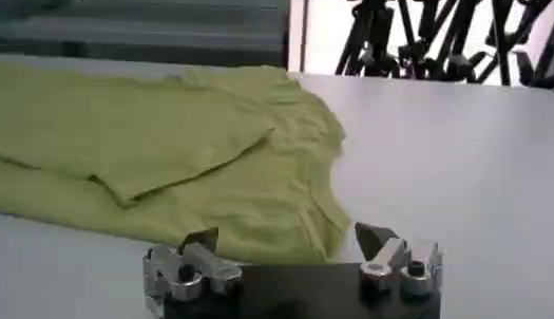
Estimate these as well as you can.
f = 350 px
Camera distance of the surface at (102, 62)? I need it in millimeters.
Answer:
Estimated at 592 mm.
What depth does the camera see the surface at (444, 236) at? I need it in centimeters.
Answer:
It's 26.0 cm away.
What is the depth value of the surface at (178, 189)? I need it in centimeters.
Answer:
Approximately 30.5 cm.
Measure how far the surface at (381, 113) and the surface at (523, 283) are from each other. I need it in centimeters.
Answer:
25.3 cm
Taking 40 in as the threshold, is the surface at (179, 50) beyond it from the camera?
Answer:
yes
